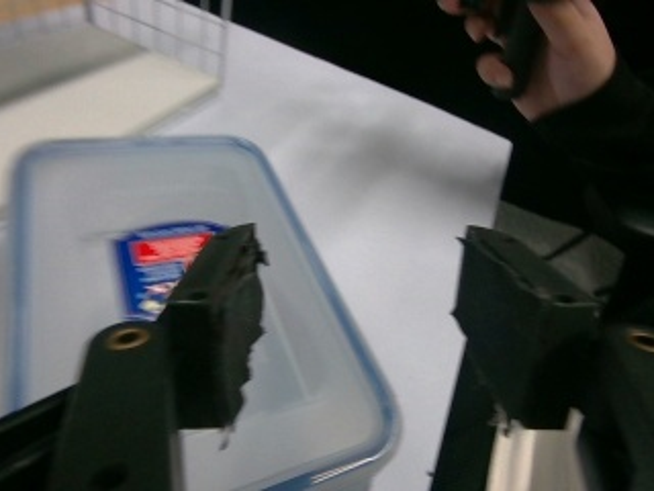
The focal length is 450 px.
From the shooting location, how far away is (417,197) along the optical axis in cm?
38.4

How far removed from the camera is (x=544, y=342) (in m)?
0.075

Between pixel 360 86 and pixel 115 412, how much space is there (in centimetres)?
51.1

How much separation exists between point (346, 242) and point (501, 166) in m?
0.233

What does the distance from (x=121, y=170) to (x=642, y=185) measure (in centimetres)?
35.7

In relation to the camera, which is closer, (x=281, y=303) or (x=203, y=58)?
(x=281, y=303)

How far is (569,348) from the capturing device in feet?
0.246

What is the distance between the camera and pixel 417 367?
0.851 feet

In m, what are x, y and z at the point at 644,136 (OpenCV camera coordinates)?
(0.219, -0.075, 0.307)

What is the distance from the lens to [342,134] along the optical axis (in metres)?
0.428

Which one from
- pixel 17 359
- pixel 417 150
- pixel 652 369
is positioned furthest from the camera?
pixel 417 150

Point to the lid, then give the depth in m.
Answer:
[80,205], 0.188 m

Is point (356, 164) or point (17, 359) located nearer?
point (17, 359)

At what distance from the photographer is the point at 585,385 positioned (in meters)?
0.075

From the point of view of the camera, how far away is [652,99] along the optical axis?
303 mm

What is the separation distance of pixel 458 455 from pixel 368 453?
135 mm

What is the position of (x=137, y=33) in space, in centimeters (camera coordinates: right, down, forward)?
(-19.4, -21.7, 44.9)

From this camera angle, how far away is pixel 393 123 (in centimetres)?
47.0
